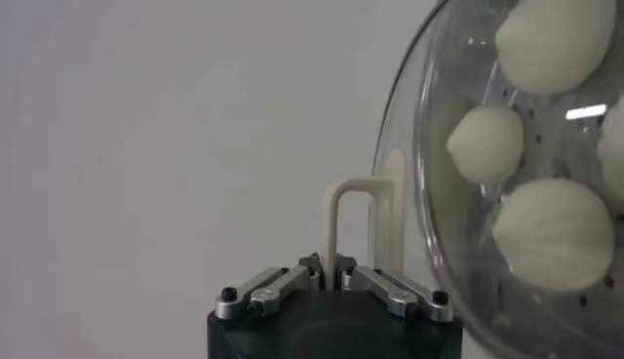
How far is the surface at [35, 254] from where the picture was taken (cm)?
49.3 centimetres

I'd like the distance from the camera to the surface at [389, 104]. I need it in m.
0.504 metres

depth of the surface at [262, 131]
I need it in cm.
50.1 centimetres

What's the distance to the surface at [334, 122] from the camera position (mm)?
506 millimetres

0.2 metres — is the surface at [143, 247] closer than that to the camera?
no

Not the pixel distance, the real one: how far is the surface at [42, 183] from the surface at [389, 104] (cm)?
55.4 centimetres

